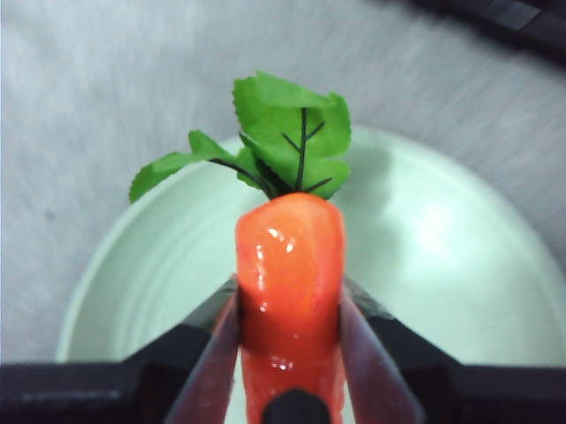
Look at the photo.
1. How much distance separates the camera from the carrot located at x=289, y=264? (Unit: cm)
11.3 cm
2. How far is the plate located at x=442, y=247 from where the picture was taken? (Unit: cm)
18.2 cm
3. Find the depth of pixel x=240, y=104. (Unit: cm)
13.5 cm
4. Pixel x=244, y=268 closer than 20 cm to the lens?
yes
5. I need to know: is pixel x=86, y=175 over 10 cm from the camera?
yes
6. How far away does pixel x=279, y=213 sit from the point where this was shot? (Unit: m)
0.118 m
